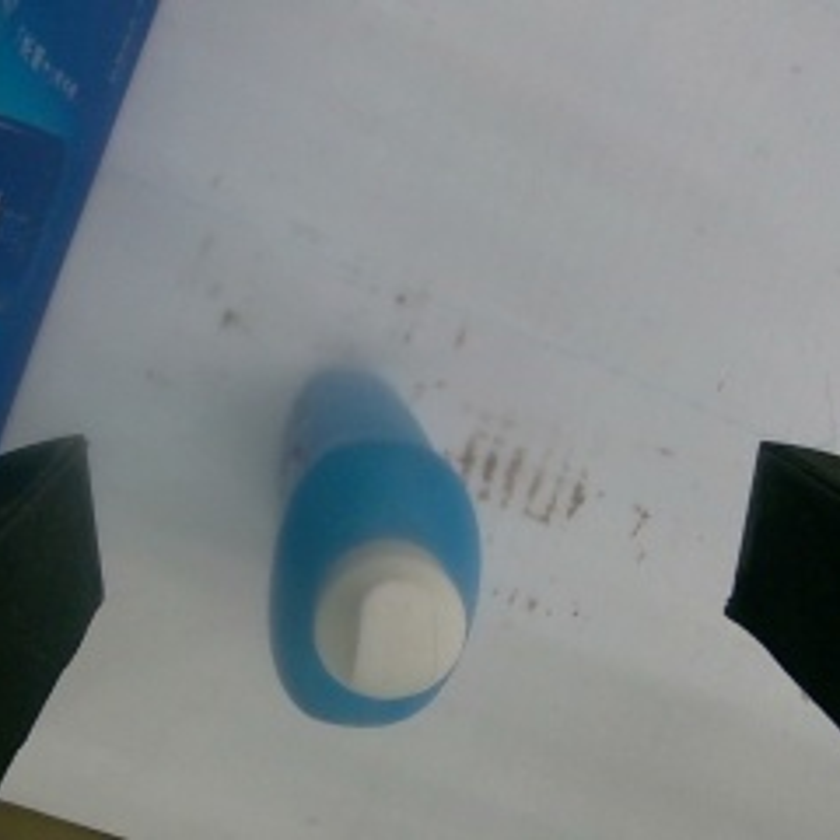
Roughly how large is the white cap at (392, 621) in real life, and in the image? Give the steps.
Physical size: about 3.3 cm
Endpoints: (357, 692), (426, 554)
Apparent size = sqrt((426 - 357)^2 + (692 - 554)^2) = 154 px
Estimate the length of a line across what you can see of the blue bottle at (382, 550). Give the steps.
Physical size: about 4.8 cm
Endpoints: (279, 541), (478, 559)
Apparent size = sqrt((478 - 279)^2 + (559 - 541)^2) = 200 px
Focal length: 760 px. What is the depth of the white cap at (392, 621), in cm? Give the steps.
Depth = focal length * physical size / apparent size = 760 * 3.3 / 154 = 16.3 cm
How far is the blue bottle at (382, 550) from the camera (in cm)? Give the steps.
Depth = focal length * physical size / apparent size = 760 * 4.8 / 200 = 18.2 cm
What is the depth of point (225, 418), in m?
0.343
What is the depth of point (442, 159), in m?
0.331
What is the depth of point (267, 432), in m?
0.345
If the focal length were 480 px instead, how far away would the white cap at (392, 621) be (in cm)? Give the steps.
Depth = focal length * physical size / apparent size = 480 * 3.3 / 154 = 10.3 cm
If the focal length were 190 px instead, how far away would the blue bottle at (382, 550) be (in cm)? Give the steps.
Depth = focal length * physical size / apparent size = 190 * 4.8 / 200 = 4.6 cm
